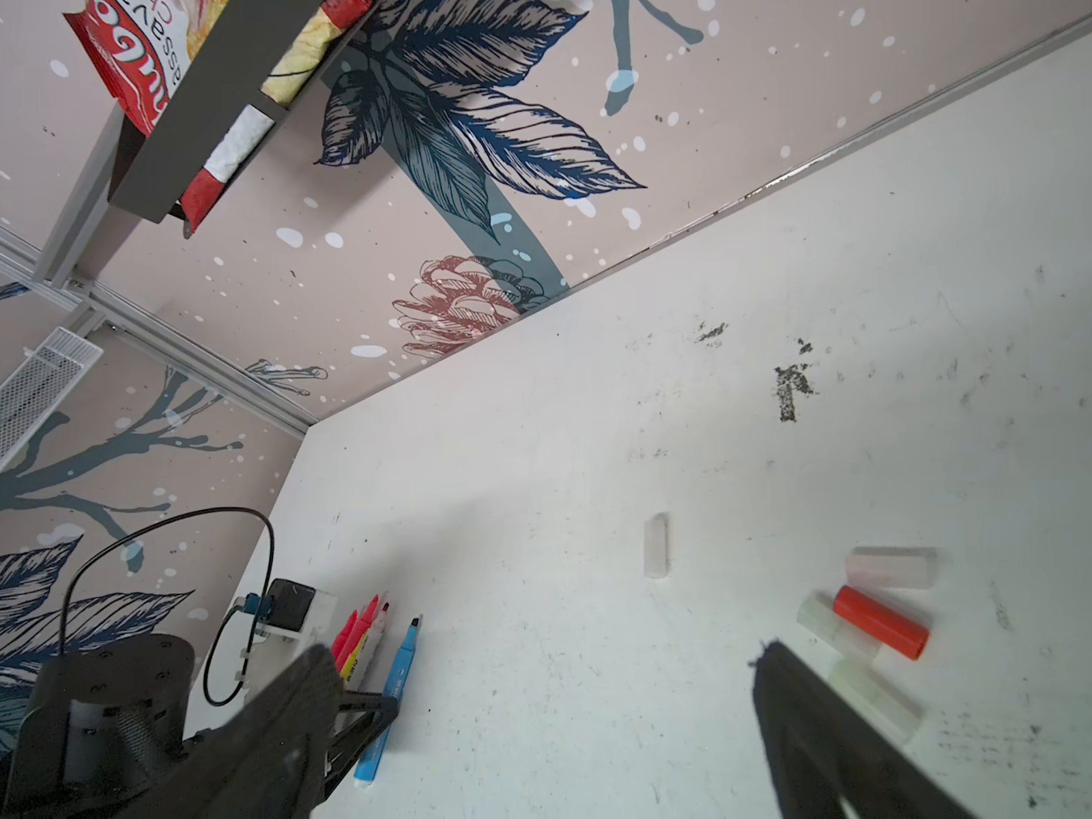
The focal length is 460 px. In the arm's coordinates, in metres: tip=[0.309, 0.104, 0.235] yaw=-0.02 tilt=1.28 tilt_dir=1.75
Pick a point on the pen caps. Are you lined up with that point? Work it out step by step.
Pen caps: pixel (880, 622)
Going straight down, the gripper lands at: (795, 779)
Error right in the image ≈ 0.064 m
Error up in the image ≈ 0.053 m
Image right, in the arm's axes = (cos(yaw), sin(yaw)) = (cos(-0.02), sin(-0.02)) = (1.000, -0.020)
Image up, in the arm's axes = (-sin(yaw), cos(yaw)) = (0.020, 1.000)
Move = error right · image right + error up · image up = 0.064 · (1.000, -0.020) + 0.053 · (0.020, 1.000) = (0.065, 0.052) m
Target = tip + move = (0.309, 0.104) + (0.065, 0.052) = (0.374, 0.156) m
Length of the move = √(0.065² + 0.052²) = 0.083 m
Lined up (within 0.02 m)? 0.083 ≥ 0.02, so no
